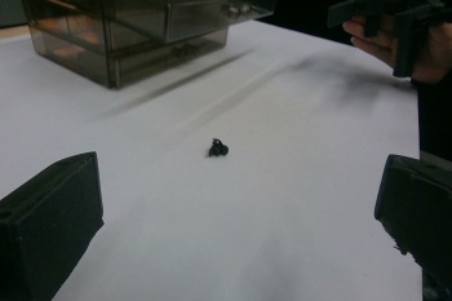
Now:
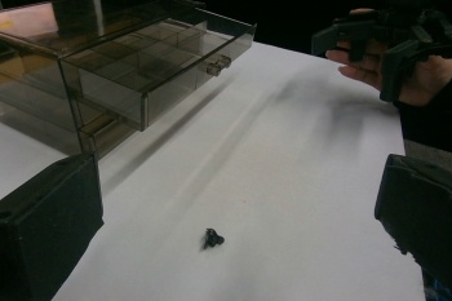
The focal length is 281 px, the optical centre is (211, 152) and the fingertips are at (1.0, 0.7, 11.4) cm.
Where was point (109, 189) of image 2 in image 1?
[127, 108]
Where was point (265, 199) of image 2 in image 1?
[272, 132]
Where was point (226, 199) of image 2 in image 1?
[235, 127]
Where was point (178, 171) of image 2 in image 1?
[193, 103]
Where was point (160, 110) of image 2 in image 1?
[182, 36]
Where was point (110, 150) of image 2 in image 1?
[133, 83]
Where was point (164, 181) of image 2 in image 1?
[179, 108]
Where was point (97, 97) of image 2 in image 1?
[127, 19]
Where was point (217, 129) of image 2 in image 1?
[234, 82]
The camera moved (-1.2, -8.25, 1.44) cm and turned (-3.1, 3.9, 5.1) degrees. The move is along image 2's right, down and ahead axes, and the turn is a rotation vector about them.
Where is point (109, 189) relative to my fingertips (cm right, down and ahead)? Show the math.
In image 1: (127, 108)
Lens distortion: small
Without the rotation = (127, 108) rotated by (3.1, -3.9, -5.1) degrees = (100, 100)
Disparity in y = 100 - 189 = -89 px
Pixels from centre = 100 - 152 = -52 px
Depth = (focal length · move down - pixels from centre · move ahead) / disparity = (281 · (-8.25) - (-52) · 1.44) / (-89) = (-2318.25 - (-74.88)) / (-89) = -2243.37 / (-89) = 25.2 cm
Right of the camera = (x - centre x) · depth / focal length = (109 - 211) · 25.2 / 281 = -9.1 cm
Down from the camera = (y - centre y) · depth / focal length = (189 - 152) · 25.2 / 281 = 3.3 cm
Offset = (right, down, depth) - fingertips = (-9.1, 3.3, 25.2) - (1.0, 0.7, 11.4) = (-10.1, 2.6, 13.8) cm
Between the fingers? no
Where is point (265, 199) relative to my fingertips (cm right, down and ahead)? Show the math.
In image 1: (272, 132)
Lens distortion: small
Without the rotation = (272, 132) rotated by (3.1, -3.9, -5.1) degrees = (250, 113)
Disparity in y = 113 - 199 = -86 px
Pixels from centre = 113 - 152 = -39 px
Depth = (focal length · move down - pixels from centre · move ahead) / disparity = (281 · (-8.25) - (-39) · 1.44) / (-86) = (-2318.25 - (-56.16)) / (-86) = -2262.09 / (-86) = 26.3 cm
Right of the camera = (x - centre x) · depth / focal length = (265 - 211) · 26.3 / 281 = 5.1 cm
Down from the camera = (y - centre y) · depth / focal length = (199 - 152) · 26.3 / 281 = 4.4 cm
Offset = (right, down, depth) - fingertips = (5.1, 4.4, 26.3) - (1.0, 0.7, 11.4) = (4.1, 3.7, 14.9) cm
Between the fingers? no
